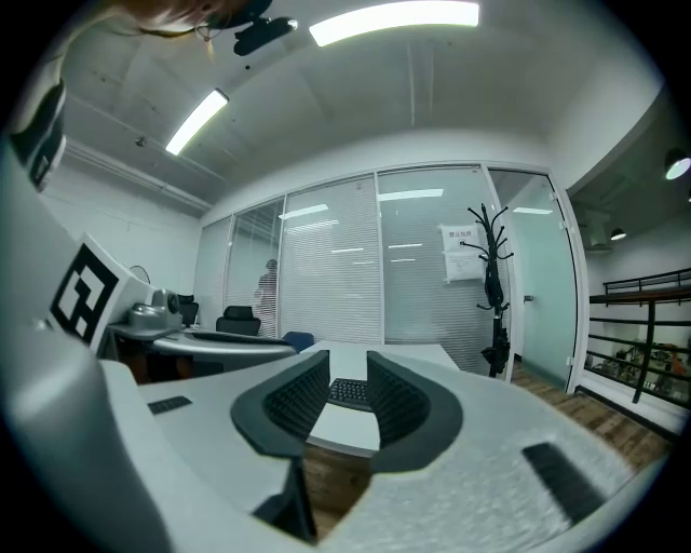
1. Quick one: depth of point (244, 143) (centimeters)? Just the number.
218
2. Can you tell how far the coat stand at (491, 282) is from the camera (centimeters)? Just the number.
84
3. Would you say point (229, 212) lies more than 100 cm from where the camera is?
yes
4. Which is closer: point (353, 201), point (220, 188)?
point (353, 201)
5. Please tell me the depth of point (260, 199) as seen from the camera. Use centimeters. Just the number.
201
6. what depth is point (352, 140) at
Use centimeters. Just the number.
167
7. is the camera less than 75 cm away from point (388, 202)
no
